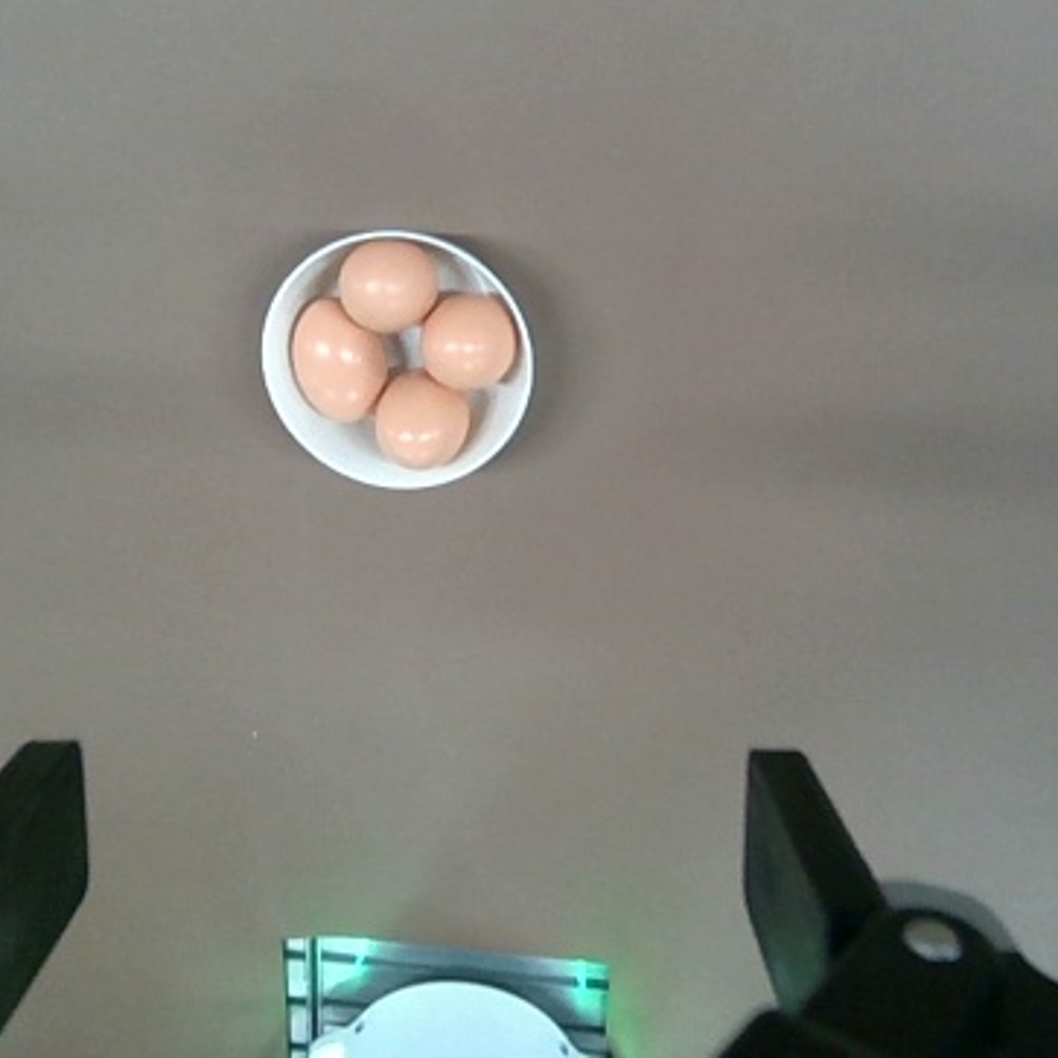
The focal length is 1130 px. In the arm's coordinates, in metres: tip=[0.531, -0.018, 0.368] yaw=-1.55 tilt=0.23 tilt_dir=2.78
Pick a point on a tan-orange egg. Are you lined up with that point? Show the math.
Tan-orange egg: at (424, 418)
Where the gripper would land: (536, 233)
Offset right in the image ≈ -0.047 m
Offset up in the image ≈ -0.072 m
Image right, in the arm's axes = (cos(yaw), sin(yaw)) = (cos(-1.55), sin(-1.55)) = (0.021, -1.000)
Image up, in the arm's axes = (-sin(yaw), cos(yaw)) = (1.000, 0.021)
Move = offset right × image right + offset up × image up = -0.047 × (0.021, -1.000) + (-0.072) × (1.000, 0.021) = (-0.073, 0.045) m
Target = tip + move = (0.531, -0.018) + (-0.073, 0.045) = (0.458, 0.027) m
Length of the move = √((-0.073)² + 0.045²) = 0.086 m
Lined up (within 0.02 m)? 0.086 ≥ 0.02, so no
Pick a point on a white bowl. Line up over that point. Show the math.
White bowl: at (348, 447)
Where the gripper would land: (536, 233)
Offset right in the image ≈ -0.085 m
Offset up in the image ≈ -0.094 m
Image right, in the arm's axes = (cos(yaw), sin(yaw)) = (cos(-1.55), sin(-1.55)) = (0.021, -1.000)
Image up, in the arm's axes = (-sin(yaw), cos(yaw)) = (1.000, 0.021)
Move = offset right × image right + offset up × image up = -0.085 × (0.021, -1.000) + (-0.094) × (1.000, 0.021) = (-0.096, 0.083) m
Target = tip + move = (0.531, -0.018) + (-0.096, 0.083) = (0.435, 0.065) m
Length of the move = √((-0.096)² + 0.083²) = 0.127 m
Lined up already (within 0.02 m)? 0.127 ≥ 0.02, so no
